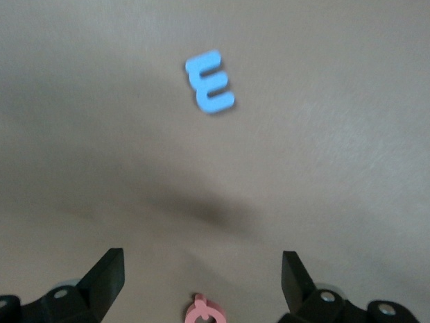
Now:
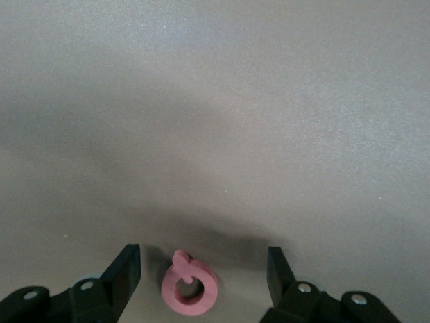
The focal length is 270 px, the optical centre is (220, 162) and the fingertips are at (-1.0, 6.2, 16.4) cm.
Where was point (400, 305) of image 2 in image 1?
out of view
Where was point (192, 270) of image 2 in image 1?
[208, 309]
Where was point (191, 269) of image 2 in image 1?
[207, 308]
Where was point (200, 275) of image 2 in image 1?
[214, 313]
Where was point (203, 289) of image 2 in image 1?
[214, 322]
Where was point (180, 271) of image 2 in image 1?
[199, 310]
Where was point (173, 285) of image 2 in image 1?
[194, 320]
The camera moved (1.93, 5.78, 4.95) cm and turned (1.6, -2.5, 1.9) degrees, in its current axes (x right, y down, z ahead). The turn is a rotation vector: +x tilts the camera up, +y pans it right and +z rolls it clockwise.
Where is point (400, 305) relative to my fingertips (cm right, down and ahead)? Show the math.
In image 1: out of view, so can't triangulate
Estimated depth ≈ 15.5 cm
Right of the camera ≈ 10.5 cm
Down from the camera ≈ 8.4 cm
From the fingertips = (right, down, depth) − fingertips = (10.5, 8.4, 15.5) − (-1.0, 6.2, 16.4) = (11.5, 2.2, -0.9) cm
Between the fingers? no
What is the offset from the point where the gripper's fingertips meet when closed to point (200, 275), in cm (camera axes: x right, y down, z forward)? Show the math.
In image 1: (214, 313)
Lens distortion: small
With the camera's turn undone = (214, 313) rotated by (-1.6, 2.5, -1.9) degrees = (231, 323)
Disparity in y = 323 − 275 = 48 px
Pixels from centre = 323 − 162 = 161 px
Depth = (focal length × move down − pixels from centre × move ahead) / disparity = (270 × 5.78 − 161 × 4.95) / 48 = (1560.6 − 796.95) / 48 = 763.65 / 48 = 15.9 cm
Right of the camera = (x − centre x) × depth / focal length = (200 − 220) × 15.9 / 270 = -1.2 cm
Down from the camera = (y − centre y) × depth / focal length = (275 − 162) × 15.9 / 270 = 6.7 cm
From the fingertips = (right, down, depth) − fingertips = (-1.2, 6.7, 15.9) − (-1.0, 6.2, 16.4) = (-0.2, 0.5, -0.5) cm
Between the fingers? yes
